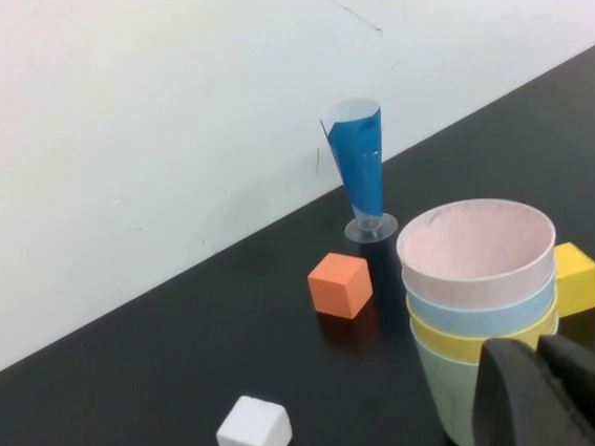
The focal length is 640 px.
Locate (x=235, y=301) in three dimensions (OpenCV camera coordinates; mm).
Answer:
(-55, 71, 569)

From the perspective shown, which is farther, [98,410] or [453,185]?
[453,185]

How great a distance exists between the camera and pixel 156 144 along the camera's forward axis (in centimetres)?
57.2

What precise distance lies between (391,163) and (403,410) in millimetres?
381

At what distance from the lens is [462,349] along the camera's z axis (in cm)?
32.3

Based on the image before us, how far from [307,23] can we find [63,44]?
0.234 meters

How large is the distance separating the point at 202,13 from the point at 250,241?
230 millimetres

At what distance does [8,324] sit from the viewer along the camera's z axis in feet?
1.804

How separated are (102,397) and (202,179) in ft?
0.718

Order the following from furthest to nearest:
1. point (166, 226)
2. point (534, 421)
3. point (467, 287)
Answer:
point (166, 226)
point (467, 287)
point (534, 421)

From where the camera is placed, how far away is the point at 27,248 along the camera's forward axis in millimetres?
537

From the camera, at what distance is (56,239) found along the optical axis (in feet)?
1.798

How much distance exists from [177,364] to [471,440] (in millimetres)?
240

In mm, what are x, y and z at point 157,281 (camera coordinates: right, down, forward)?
(-136, 57, 619)

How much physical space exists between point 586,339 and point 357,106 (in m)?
0.275

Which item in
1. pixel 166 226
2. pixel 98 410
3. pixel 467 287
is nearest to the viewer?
pixel 467 287

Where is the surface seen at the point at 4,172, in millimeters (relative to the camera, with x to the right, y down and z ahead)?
(-232, -40, 506)

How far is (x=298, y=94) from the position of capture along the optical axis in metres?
0.641

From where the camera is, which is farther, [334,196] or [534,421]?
[334,196]

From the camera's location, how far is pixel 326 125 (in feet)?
1.854

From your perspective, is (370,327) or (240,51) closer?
(370,327)

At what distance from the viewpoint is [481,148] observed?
0.723m

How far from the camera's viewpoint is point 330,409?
43.1 centimetres
